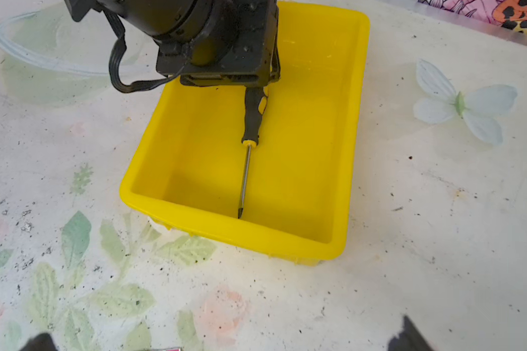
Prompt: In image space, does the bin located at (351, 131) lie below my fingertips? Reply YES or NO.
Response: NO.

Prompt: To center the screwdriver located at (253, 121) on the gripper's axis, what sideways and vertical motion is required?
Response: It's 35 millimeters to the right and 42 millimeters down in the gripper's frame.

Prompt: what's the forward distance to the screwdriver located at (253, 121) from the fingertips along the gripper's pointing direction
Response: About 271 millimeters.

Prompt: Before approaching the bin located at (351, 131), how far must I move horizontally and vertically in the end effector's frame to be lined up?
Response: Aligning the claw with the bin located at (351, 131) in gripper coordinates takes 109 millimeters to the right and 21 millimeters down.

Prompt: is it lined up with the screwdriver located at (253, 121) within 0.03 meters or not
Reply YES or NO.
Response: NO

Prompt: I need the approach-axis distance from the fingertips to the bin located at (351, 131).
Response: Around 195 millimeters forward.

